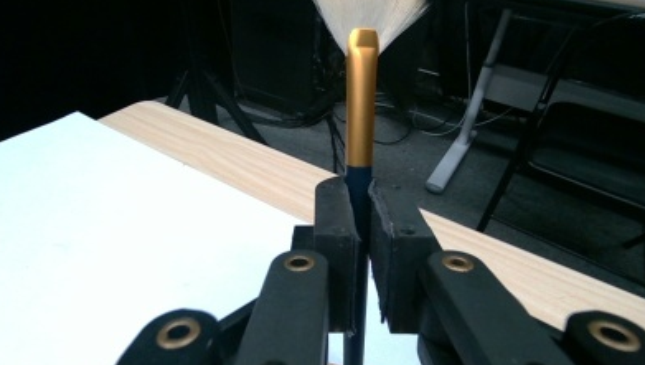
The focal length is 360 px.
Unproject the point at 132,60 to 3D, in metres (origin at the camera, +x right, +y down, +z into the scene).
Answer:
(-0.657, -0.423, 1.250)

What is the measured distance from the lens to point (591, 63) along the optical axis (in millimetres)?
690

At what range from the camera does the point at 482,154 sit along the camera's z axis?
1.579 meters

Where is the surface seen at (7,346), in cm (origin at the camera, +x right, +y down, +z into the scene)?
(-21.3, 11.1, 24.4)

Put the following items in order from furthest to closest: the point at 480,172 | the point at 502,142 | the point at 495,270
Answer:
the point at 502,142 > the point at 480,172 > the point at 495,270

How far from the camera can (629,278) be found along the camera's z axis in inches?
42.95

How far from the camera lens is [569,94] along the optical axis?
3.528ft

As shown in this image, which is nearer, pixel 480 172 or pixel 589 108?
pixel 589 108

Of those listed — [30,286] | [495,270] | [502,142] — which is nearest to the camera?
[30,286]

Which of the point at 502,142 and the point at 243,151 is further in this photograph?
the point at 502,142

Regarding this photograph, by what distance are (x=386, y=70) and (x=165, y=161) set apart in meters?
1.648

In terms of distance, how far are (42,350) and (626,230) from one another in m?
1.641

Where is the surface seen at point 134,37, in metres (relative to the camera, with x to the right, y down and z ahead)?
(-0.638, -0.493, 1.224)

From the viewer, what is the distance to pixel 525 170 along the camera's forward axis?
2.869ft

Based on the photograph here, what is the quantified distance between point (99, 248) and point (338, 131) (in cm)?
141.3

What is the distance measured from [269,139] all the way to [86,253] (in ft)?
4.378

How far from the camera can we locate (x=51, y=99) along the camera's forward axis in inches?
41.77

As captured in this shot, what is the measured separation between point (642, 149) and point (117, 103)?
1.543 metres

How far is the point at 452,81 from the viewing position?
1806 millimetres

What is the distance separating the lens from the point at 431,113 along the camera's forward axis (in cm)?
184.3

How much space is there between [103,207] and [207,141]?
160 millimetres

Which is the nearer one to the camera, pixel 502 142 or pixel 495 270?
pixel 495 270

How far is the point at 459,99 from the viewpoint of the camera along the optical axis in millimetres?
1843
